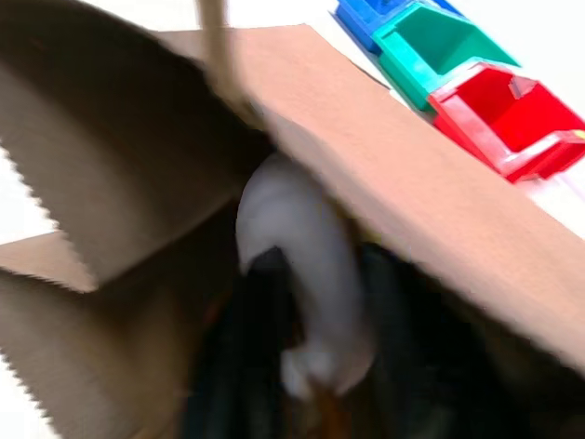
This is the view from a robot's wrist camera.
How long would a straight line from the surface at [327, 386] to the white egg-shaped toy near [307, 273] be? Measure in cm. 3 cm
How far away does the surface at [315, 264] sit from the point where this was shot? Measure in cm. 9 cm
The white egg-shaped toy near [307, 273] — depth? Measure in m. 0.09 m
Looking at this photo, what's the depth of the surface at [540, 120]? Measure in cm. 42 cm
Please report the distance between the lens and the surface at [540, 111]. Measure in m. 0.42 m
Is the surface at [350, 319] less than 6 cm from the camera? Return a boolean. false
